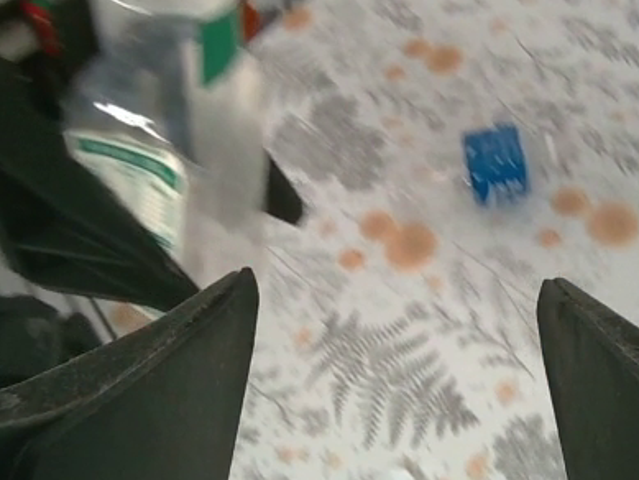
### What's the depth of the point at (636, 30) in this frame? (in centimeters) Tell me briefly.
58.3 cm or so.

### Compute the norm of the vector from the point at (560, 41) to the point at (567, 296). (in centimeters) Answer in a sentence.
That's roughly 56.9 cm.

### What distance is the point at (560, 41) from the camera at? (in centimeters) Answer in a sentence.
It's 61.3 cm away.

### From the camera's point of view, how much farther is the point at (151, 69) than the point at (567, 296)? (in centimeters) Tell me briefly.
by 9.2 cm

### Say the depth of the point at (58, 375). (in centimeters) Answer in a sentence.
I'd say 9.4 cm.

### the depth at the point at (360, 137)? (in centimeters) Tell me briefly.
About 65.6 cm from the camera.

